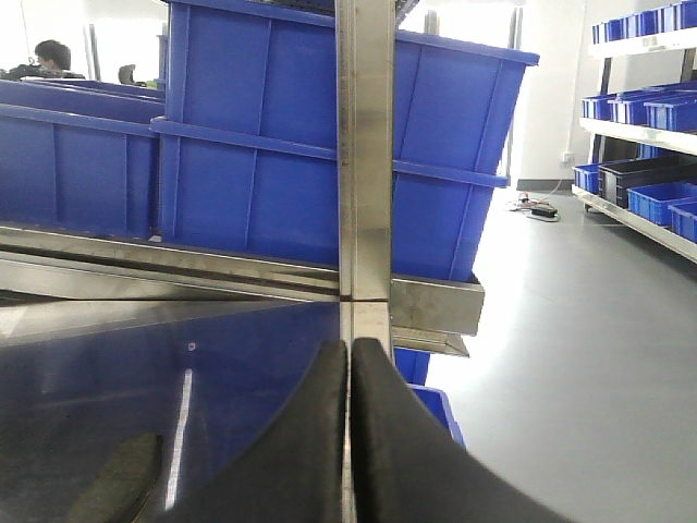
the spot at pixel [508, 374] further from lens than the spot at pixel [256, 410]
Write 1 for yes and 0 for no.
1
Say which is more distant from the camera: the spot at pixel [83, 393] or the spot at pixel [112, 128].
The spot at pixel [112, 128].
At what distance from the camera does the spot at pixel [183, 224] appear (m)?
0.742 m.
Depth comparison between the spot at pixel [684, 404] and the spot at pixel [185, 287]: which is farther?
The spot at pixel [684, 404].
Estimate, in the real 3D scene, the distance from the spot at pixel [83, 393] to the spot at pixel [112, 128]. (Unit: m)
0.396 m.
